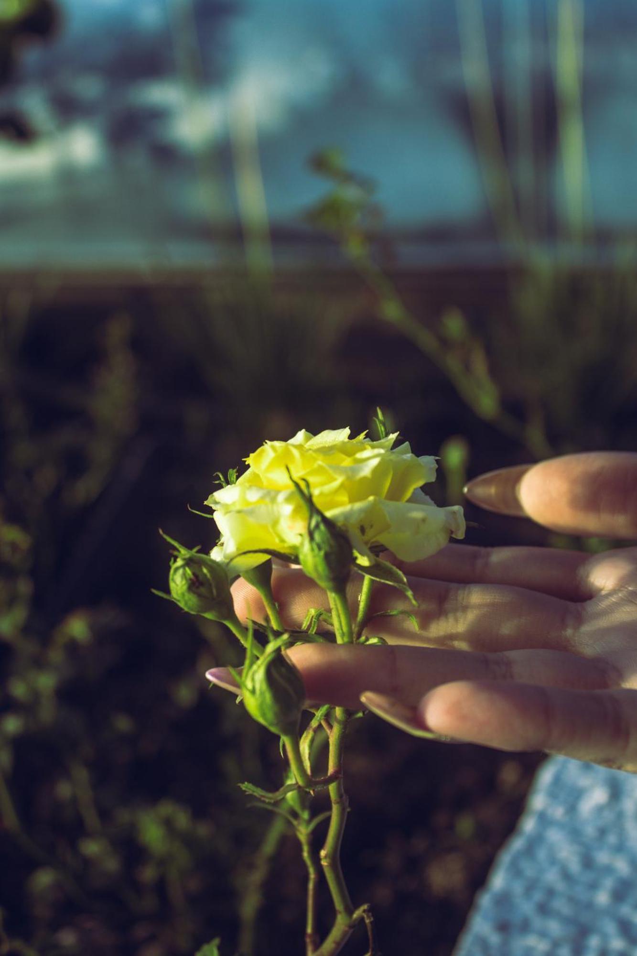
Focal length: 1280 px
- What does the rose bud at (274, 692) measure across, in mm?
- ~12 mm.
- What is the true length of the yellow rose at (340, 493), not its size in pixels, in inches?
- ~2.2 in.
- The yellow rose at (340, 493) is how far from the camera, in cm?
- ~27.6 cm.
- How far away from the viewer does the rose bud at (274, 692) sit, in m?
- ~0.255 m.
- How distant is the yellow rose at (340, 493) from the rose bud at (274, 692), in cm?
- ~4.7 cm.
